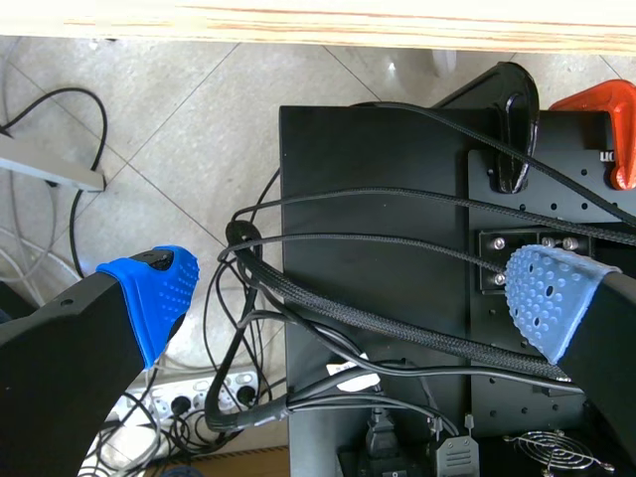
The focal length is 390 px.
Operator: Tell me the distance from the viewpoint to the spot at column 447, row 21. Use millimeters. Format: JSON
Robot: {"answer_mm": 98}
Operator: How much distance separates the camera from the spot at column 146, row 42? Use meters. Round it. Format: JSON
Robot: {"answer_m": 0.76}
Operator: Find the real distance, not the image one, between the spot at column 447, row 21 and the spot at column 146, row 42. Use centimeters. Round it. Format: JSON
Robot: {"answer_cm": 83}
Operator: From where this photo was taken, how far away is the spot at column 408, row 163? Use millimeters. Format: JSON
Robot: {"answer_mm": 328}
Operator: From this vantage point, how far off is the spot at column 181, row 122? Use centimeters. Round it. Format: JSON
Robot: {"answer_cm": 77}
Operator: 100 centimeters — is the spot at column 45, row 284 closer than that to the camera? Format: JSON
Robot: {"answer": true}
